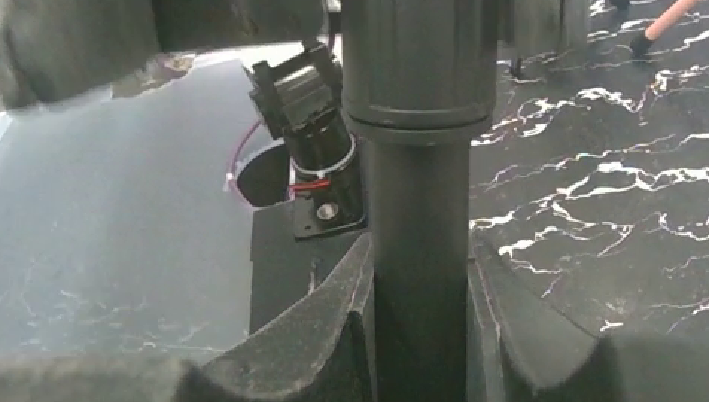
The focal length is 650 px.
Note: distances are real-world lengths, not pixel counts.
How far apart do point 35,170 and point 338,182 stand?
42.6 centimetres

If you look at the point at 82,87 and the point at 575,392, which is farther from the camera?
the point at 82,87

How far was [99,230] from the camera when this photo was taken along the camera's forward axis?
2.347 ft

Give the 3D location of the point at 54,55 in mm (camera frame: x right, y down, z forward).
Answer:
(-39, -19, 89)

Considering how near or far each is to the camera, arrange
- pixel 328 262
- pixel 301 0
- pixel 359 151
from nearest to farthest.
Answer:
pixel 301 0 → pixel 328 262 → pixel 359 151

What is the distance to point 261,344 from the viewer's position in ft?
0.277

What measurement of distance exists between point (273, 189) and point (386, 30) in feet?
1.914

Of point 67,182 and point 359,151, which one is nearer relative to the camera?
point 359,151

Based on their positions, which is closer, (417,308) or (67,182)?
(417,308)

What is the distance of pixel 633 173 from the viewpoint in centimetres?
53.7

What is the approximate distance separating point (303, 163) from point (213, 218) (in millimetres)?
112

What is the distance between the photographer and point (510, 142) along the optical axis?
611 millimetres

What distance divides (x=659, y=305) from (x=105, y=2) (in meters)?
0.442

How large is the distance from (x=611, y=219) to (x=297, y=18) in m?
0.429

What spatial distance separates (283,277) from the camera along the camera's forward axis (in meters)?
0.584

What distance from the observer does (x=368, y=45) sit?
0.311ft

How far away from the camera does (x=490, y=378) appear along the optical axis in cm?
7.6

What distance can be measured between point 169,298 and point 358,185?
0.652ft

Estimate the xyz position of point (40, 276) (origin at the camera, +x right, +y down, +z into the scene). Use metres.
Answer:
(-0.310, 0.074, 0.691)

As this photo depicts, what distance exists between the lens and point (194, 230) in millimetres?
666

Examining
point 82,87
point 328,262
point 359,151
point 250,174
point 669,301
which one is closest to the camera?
point 82,87

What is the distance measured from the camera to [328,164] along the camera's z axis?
0.630 metres

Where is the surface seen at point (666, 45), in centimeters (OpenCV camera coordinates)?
(32.8, -16.3, 63.6)
